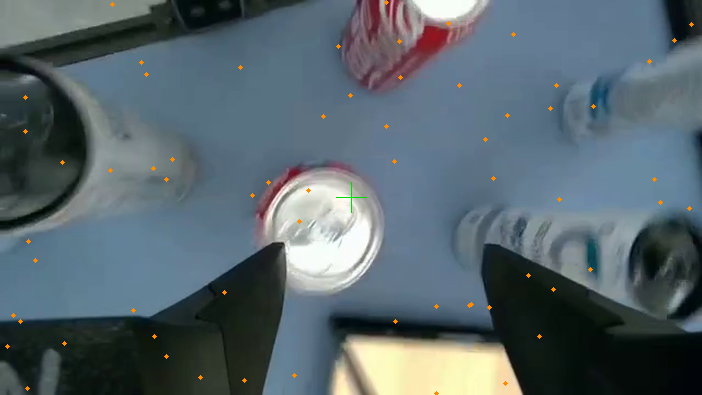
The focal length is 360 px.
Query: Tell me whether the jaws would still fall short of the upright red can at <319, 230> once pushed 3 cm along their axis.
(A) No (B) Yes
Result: B
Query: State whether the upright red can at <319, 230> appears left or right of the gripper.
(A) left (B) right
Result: A
